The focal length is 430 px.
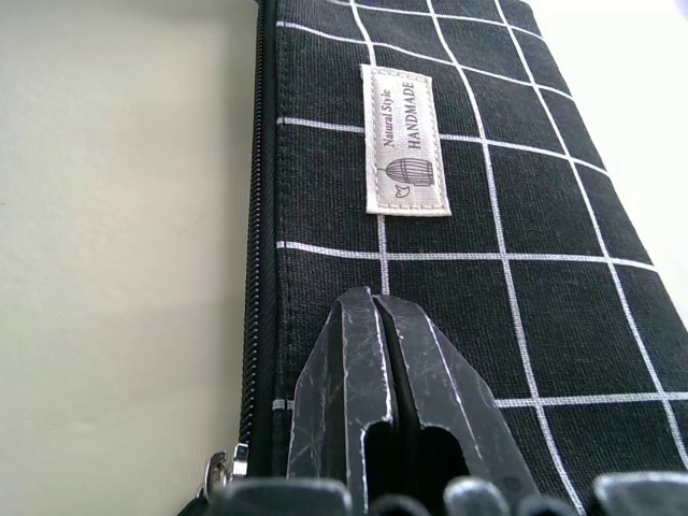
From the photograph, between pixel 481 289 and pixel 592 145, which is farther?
pixel 592 145

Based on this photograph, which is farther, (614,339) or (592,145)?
(592,145)

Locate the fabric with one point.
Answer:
(376, 292)

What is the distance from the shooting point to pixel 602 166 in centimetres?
15.5

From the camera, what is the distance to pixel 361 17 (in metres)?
0.142

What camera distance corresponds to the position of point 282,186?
4.25 inches

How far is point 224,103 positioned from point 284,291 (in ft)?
0.183

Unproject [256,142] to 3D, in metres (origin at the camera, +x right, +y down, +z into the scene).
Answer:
(-0.022, -0.031, 0.116)

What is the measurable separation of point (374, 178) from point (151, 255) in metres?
0.060

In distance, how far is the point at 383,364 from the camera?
0.063 metres

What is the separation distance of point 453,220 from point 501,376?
43 millimetres

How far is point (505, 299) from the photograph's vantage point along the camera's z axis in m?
0.110

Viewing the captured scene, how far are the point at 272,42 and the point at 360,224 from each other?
6.4cm

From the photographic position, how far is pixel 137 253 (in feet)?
0.339

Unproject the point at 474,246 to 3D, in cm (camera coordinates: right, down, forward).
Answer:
(3.7, -0.3, 11.5)

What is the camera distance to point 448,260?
4.39 inches

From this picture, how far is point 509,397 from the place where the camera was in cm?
9.7

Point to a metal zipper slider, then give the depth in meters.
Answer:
(220, 467), 0.083 meters

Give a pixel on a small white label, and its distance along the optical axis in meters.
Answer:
(404, 139), 0.123 meters

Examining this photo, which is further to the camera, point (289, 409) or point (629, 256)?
point (629, 256)
